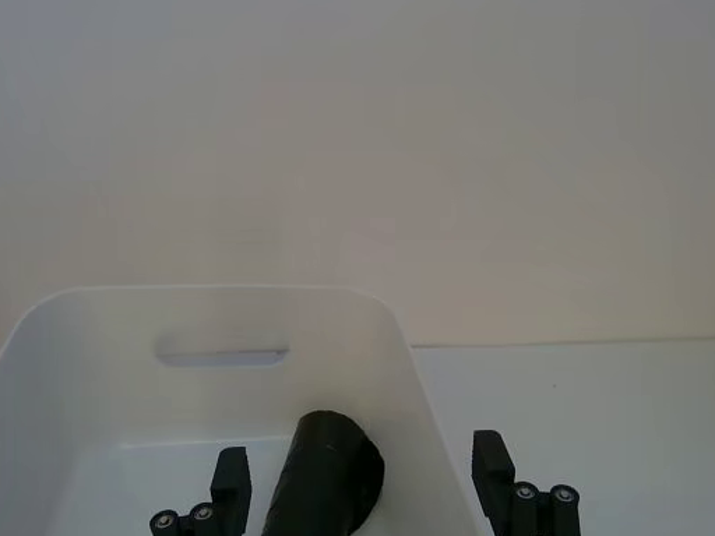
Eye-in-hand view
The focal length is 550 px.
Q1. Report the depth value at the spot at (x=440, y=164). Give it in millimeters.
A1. ~378 millimeters

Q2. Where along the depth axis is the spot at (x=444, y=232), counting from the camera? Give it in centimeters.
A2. ~41.1 centimeters

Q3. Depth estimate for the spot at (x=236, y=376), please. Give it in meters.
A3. ~0.344 meters

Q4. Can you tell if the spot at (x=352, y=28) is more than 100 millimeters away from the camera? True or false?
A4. True

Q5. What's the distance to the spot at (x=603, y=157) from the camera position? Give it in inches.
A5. ~15.6 inches

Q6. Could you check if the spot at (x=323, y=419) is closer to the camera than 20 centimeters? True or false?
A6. False

